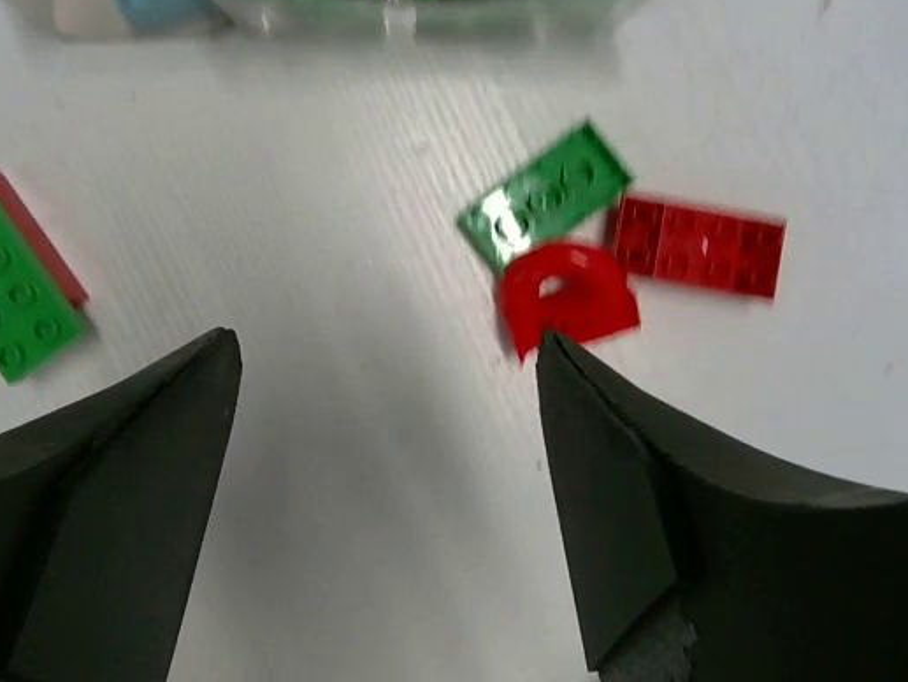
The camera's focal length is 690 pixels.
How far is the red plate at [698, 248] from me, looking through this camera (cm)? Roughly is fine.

26cm

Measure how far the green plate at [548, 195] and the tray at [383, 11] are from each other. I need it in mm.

94mm

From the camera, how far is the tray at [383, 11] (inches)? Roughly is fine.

10in

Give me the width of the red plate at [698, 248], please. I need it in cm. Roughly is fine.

3cm

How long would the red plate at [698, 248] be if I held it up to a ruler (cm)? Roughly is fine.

7cm

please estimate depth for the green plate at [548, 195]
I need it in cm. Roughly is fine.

27cm

